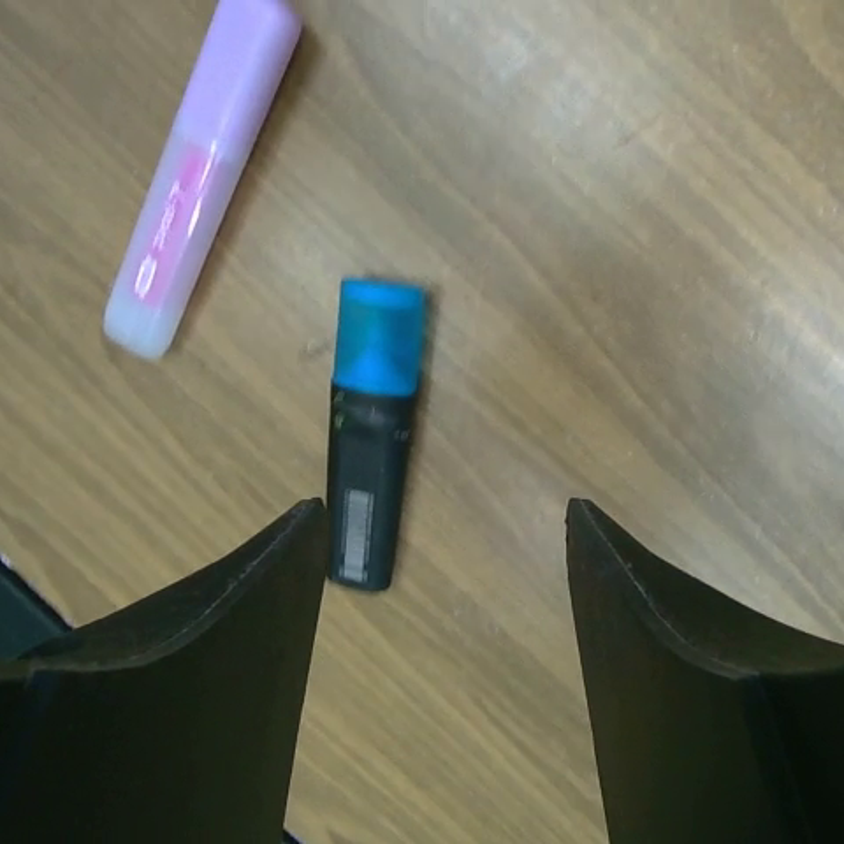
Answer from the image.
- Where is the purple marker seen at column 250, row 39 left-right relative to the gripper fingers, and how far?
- left: 0.055 m
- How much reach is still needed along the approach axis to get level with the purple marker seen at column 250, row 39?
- about 0.124 m
